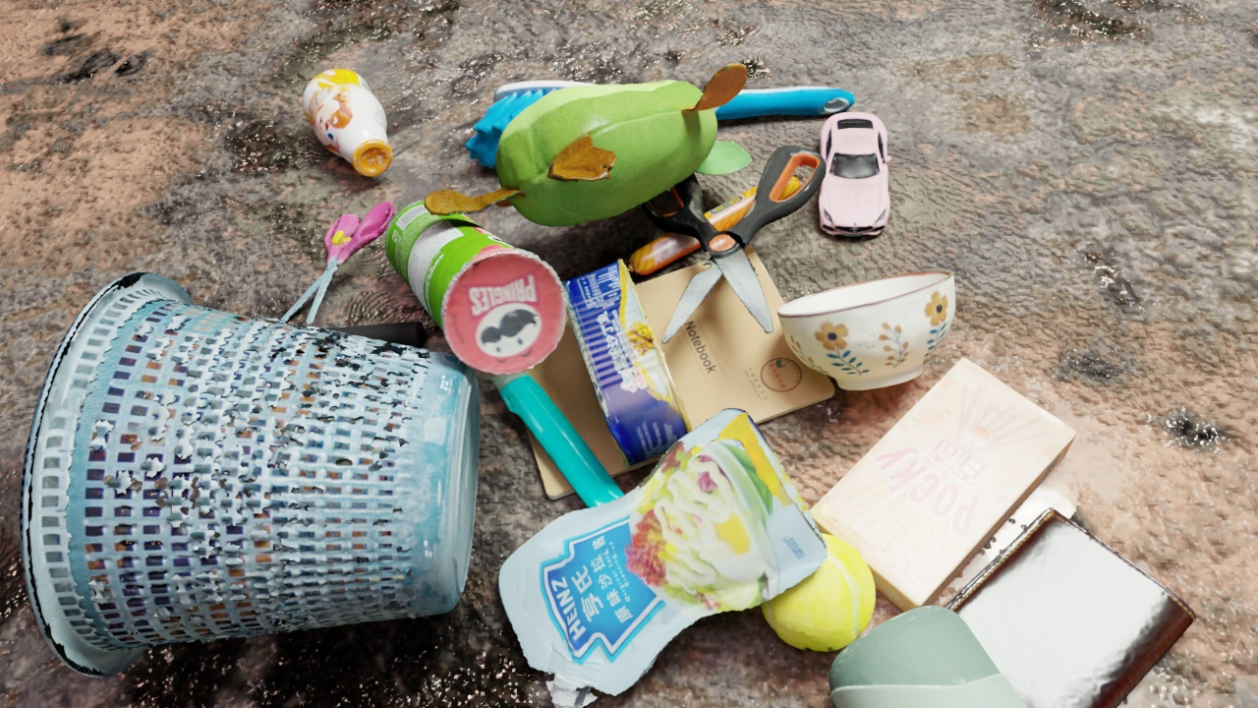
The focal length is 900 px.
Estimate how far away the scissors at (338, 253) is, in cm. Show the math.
Opposite edges: (380, 203), (286, 321)
Physical size parallel to the image plane ≈ 11.9 cm
Apparent size = sqrt((380 - 286)^2 + (321 - 203)^2) = 151 px
Depth = focal length * physical size / apparent size = 900 * 11.9 / 151 = 70.9 cm
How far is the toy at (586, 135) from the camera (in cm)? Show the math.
Opposite edges: (425, 201), (749, 157)
Physical size parallel to the image plane ≈ 22.5 cm
Apparent size = sqrt((749 - 425)^2 + (201 - 157)^2) = 327 px
Depth = focal length * physical size / apparent size = 900 * 22.5 / 327 = 61.9 cm
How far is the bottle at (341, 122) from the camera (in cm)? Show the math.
Opposite edges: (316, 75), (381, 173)
Physical size parallel to the image plane ≈ 10.3 cm
Apparent size = sqrt((381 - 316)^2 + (173 - 75)^2) = 118 px
Depth = focal length * physical size / apparent size = 900 * 10.3 / 118 = 78.6 cm
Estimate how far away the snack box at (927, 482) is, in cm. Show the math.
Opposite edges: (878, 590), (1053, 415)
Physical size parallel to the image plane ≈ 15.3 cm
Apparent size = sqrt((1053 - 878)^2 + (590 - 415)^2) = 247 px
Depth = focal length * physical size / apparent size = 900 * 15.3 / 247 = 55.7 cm
